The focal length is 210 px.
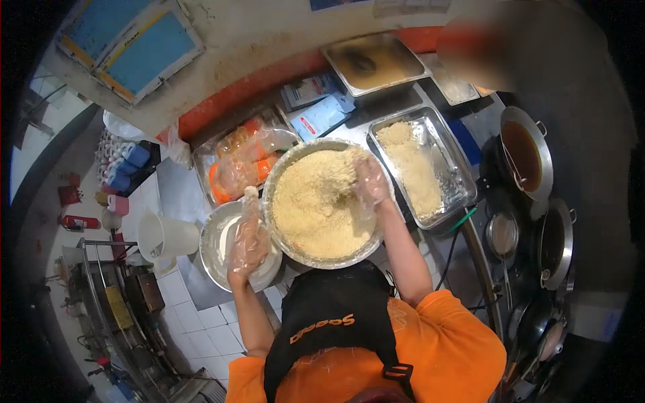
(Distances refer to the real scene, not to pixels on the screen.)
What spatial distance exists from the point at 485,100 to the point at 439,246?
1.104 metres

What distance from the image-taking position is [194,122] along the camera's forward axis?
25.22 inches

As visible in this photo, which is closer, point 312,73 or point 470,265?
point 312,73

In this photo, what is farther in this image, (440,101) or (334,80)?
(440,101)

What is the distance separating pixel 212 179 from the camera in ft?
1.976

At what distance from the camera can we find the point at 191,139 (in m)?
0.714

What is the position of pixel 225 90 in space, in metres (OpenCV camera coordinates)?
(-0.369, -0.380, 0.609)

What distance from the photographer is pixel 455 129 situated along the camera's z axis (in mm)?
958

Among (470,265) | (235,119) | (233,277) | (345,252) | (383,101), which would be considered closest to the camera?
(233,277)

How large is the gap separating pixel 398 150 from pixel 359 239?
32.6cm

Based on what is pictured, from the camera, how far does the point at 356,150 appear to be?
0.463 m

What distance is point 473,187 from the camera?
602 millimetres

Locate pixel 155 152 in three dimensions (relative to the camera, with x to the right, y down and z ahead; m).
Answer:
(-1.865, -0.472, 1.621)

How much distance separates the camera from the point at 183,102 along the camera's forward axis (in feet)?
1.696

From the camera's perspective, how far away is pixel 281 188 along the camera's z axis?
0.565 metres

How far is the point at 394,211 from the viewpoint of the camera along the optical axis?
43.0 cm

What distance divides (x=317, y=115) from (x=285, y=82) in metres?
0.209

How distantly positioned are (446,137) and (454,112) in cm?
50.8

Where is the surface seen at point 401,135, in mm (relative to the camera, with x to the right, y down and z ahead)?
(256, -210, 664)

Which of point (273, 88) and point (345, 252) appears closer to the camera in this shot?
point (345, 252)

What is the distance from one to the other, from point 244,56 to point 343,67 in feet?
1.202

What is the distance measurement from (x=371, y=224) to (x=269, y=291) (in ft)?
4.066

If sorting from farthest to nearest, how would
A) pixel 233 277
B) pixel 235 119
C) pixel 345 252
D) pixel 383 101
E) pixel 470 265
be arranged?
pixel 470 265 → pixel 235 119 → pixel 383 101 → pixel 345 252 → pixel 233 277
